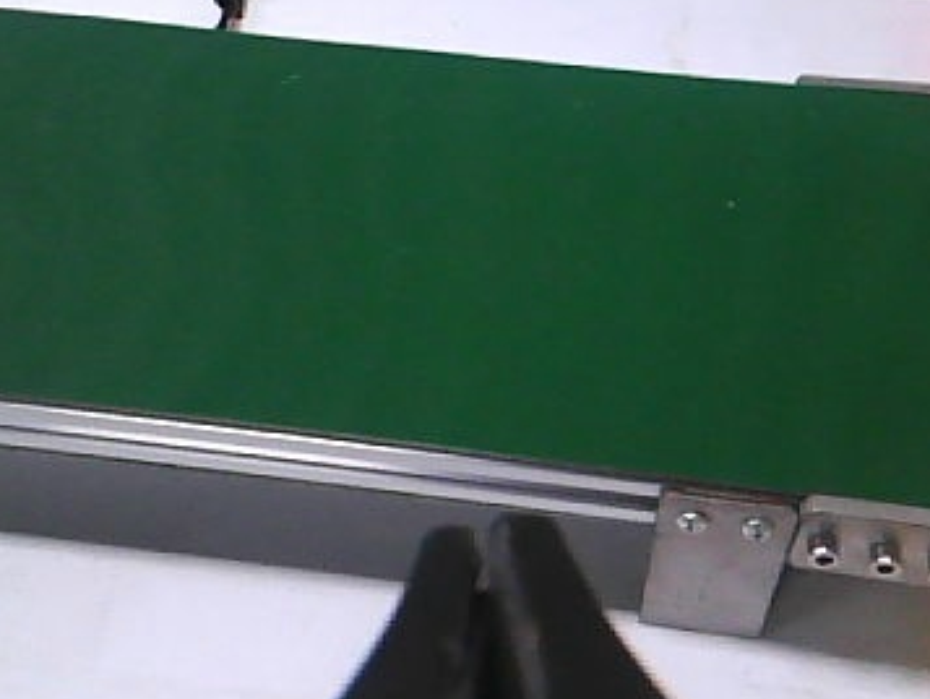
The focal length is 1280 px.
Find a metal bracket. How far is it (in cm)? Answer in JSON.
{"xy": [717, 543], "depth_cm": 32.2}
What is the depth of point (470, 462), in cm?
31.7
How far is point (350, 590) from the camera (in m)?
0.369
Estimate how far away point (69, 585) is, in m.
0.370
